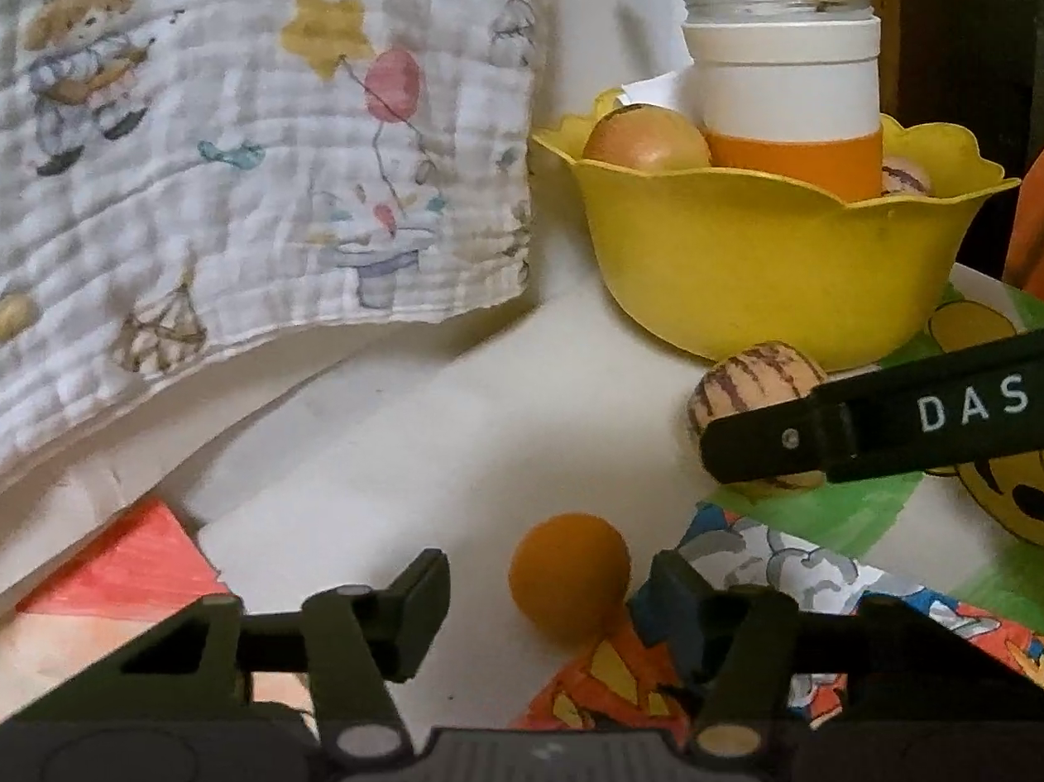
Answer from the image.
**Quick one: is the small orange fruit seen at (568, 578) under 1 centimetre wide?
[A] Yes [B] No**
[B]

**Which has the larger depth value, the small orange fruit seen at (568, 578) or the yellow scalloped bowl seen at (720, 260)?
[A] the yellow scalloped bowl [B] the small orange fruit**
[A]

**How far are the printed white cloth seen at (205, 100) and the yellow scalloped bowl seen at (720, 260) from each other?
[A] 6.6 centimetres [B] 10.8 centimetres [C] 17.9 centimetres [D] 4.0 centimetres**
[C]

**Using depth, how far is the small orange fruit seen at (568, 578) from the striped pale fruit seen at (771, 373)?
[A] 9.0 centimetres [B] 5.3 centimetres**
[A]

